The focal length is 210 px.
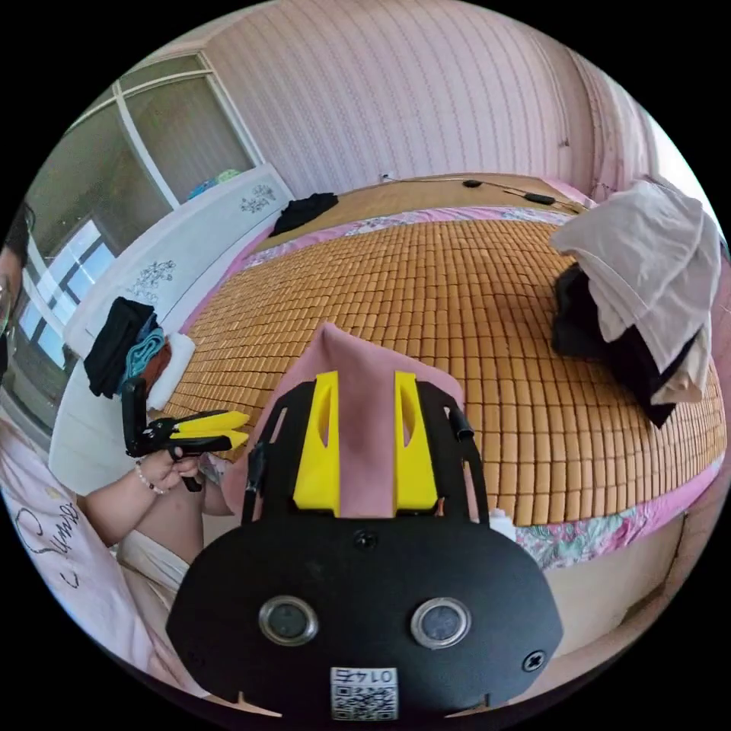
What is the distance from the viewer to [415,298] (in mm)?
451

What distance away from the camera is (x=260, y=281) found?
79.7 cm

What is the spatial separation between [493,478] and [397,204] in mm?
1180

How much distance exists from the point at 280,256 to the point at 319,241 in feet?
0.715

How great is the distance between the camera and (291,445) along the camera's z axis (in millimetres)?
75

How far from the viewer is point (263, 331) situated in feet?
1.828

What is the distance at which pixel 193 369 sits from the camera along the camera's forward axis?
0.598 meters

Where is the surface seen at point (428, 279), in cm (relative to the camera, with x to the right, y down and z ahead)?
(14.8, -22.2, 47.1)

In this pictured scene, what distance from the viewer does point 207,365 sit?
570 mm

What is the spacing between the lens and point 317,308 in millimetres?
534

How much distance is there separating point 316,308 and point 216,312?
23.56 inches

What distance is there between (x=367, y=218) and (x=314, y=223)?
1.404 feet

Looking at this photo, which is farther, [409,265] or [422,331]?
[409,265]

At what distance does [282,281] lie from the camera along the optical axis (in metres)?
0.703

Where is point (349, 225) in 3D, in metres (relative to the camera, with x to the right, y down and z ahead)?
(-0.077, -0.693, 0.864)

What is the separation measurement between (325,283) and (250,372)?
1.084 feet

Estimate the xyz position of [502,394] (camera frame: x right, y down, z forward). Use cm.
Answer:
(20.0, 3.1, 27.7)

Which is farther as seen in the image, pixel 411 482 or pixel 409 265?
pixel 409 265

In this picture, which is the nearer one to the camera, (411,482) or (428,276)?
(411,482)

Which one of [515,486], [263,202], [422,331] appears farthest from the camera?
[263,202]

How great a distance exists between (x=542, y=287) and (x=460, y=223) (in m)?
0.412

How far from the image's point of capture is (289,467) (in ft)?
0.222

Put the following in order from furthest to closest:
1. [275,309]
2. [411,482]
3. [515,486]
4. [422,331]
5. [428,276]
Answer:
[275,309], [428,276], [422,331], [515,486], [411,482]
